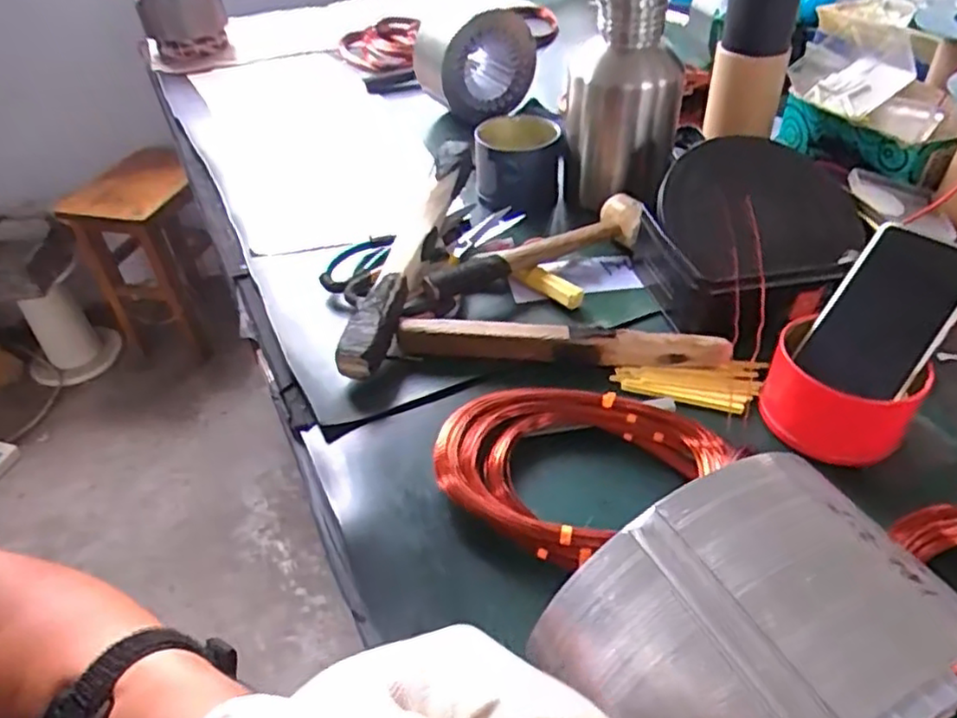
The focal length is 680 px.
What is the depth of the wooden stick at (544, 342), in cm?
58.7
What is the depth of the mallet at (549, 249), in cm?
68.1
